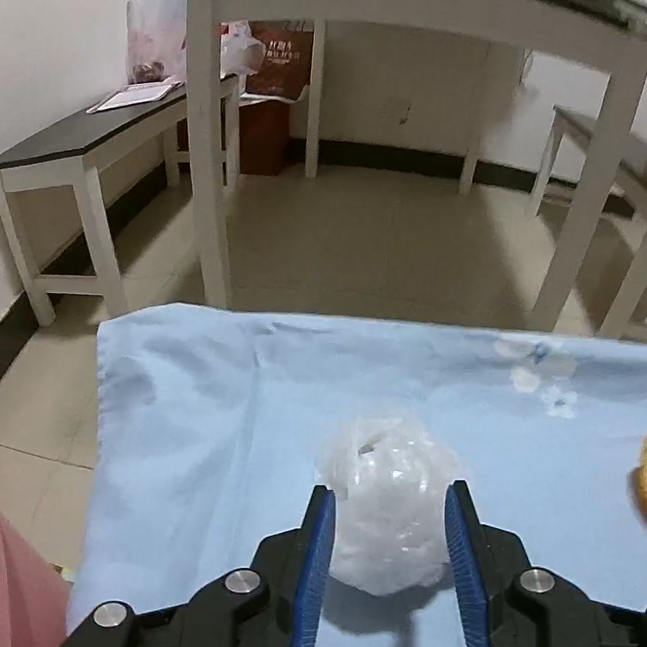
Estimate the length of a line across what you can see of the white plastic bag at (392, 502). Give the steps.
True size: about 5.8 cm
Opposite edges: (383, 416), (402, 588)
Size in pixels = sqrt((402 - 383)^2 + (588 - 416)^2) = 173 px
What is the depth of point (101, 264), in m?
0.762
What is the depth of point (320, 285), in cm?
111.7
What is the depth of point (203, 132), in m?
0.540
